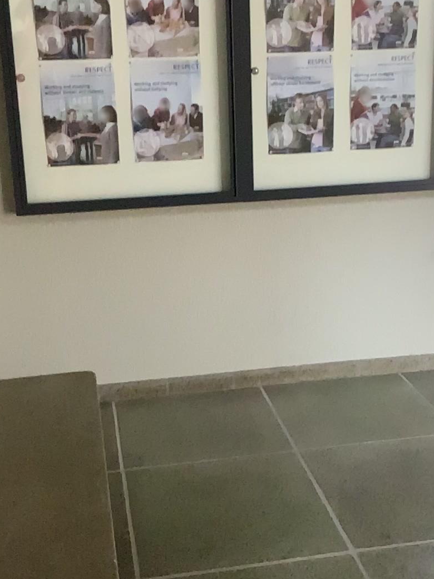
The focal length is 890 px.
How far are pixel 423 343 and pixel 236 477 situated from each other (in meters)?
1.39

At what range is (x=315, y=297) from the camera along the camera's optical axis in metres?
4.11

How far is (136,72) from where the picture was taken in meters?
3.67

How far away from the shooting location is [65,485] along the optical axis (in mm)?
2368

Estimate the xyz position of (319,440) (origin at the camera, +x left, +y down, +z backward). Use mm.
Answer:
(-411, 600, -3587)

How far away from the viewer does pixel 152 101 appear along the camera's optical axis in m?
3.72

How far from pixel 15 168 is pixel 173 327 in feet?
3.25

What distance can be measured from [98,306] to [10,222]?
1.73 ft

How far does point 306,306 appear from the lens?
4.11 meters

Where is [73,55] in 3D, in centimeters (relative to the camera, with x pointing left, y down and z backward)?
(58, -95, -359)

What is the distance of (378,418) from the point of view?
3.75 m

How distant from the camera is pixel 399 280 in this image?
415cm

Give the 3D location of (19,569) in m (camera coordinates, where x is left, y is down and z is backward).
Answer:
(0.44, 0.62, -2.01)

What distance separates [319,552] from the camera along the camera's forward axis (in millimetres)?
2849

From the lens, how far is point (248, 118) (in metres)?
3.81
